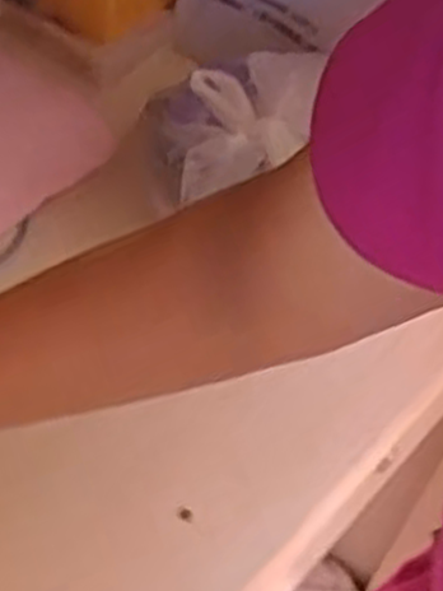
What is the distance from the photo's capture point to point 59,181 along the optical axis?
2.340ft

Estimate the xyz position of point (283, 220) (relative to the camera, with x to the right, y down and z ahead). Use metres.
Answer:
(0.026, -0.033, 0.427)

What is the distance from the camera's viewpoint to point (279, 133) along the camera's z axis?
24.40 inches

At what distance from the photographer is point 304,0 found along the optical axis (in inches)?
29.31

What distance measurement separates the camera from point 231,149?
621 millimetres

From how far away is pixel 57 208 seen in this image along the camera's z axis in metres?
0.702

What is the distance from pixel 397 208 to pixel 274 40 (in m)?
0.471

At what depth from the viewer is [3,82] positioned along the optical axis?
755mm

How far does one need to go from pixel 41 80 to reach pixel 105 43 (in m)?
0.072

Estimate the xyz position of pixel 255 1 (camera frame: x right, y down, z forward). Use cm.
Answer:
(2.7, -23.4, 76.7)

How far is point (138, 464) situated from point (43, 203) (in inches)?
8.39

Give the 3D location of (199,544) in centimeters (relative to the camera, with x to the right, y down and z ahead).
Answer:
(-1.4, 14.9, 59.4)

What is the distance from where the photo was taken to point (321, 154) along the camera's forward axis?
1.210ft

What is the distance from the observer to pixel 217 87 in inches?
25.75

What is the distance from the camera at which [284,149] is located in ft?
2.041
